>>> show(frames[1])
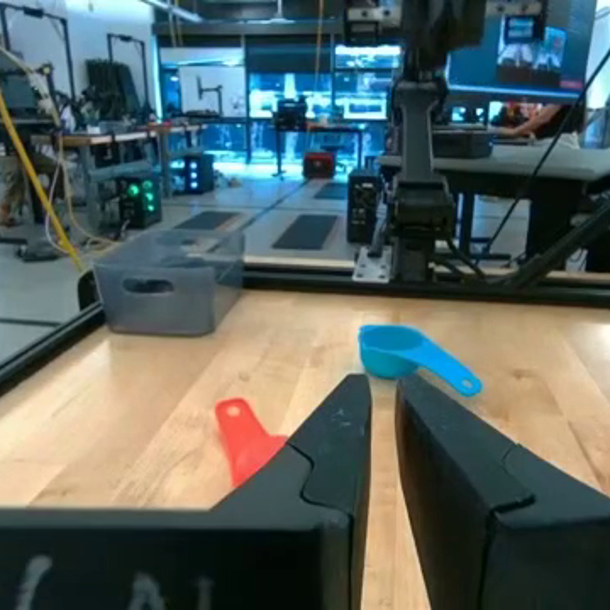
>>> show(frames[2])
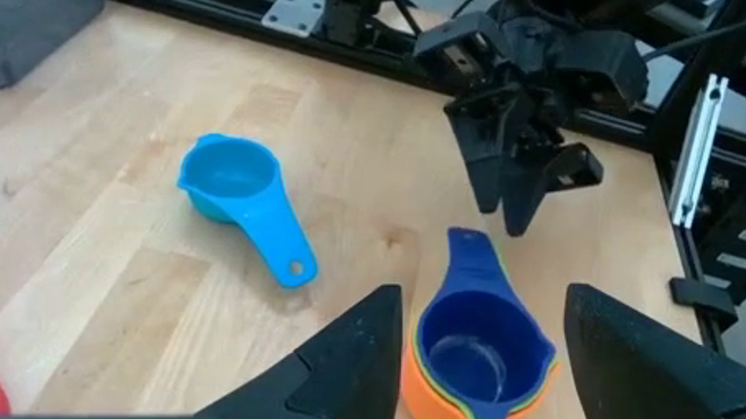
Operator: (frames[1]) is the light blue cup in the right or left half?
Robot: right
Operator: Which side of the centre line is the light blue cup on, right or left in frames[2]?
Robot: left
